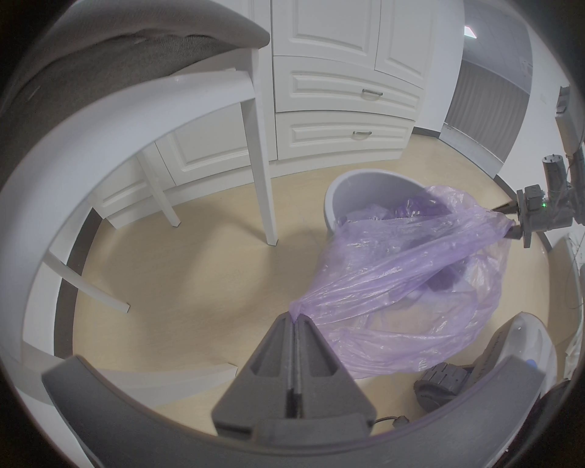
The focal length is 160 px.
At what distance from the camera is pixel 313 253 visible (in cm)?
42.4

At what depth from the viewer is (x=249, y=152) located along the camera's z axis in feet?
0.770

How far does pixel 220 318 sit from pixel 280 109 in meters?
0.628

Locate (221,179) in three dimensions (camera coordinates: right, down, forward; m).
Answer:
(-0.273, -0.215, 0.561)

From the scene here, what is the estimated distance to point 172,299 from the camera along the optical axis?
333 millimetres

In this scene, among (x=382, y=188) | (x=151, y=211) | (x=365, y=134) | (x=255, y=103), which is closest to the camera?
(x=255, y=103)

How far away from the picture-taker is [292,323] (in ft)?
0.248

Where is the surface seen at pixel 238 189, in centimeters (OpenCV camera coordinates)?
(-21.9, -18.2, 60.6)

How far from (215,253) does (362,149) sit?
0.780 meters

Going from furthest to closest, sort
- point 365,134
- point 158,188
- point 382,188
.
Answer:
point 365,134 → point 158,188 → point 382,188

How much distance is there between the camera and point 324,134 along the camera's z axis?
1.852 ft

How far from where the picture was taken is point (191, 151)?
43.2cm

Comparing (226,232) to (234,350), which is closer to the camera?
(234,350)

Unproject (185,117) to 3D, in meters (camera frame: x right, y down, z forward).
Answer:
(-0.077, -0.084, 0.083)

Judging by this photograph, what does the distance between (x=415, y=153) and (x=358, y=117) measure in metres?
0.811

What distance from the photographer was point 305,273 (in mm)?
387

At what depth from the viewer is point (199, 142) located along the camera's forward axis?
423mm

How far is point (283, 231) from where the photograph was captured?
1.549ft

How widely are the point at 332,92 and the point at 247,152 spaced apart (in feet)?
1.236

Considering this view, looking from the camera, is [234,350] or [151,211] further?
[151,211]

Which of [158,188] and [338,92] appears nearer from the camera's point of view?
[158,188]

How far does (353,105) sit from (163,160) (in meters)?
0.720

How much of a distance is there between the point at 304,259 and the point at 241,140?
44.2 centimetres
